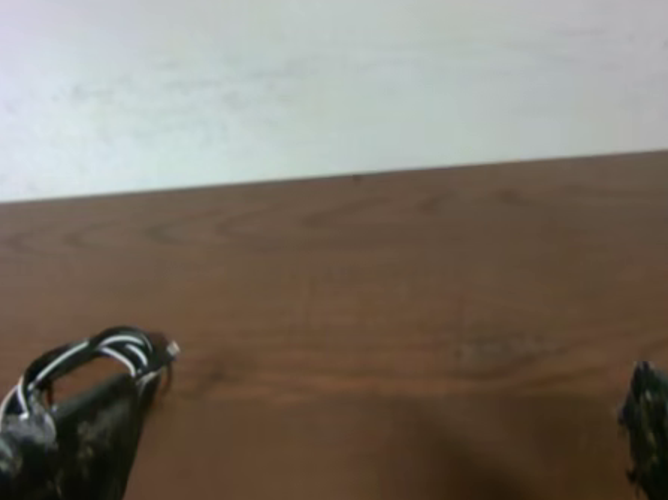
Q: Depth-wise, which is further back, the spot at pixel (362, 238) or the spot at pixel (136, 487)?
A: the spot at pixel (362, 238)
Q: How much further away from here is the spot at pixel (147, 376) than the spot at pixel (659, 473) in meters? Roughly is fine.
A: 0.32 m
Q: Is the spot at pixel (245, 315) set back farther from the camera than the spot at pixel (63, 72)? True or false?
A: false
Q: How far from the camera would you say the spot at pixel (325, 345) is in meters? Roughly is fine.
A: 0.41 m
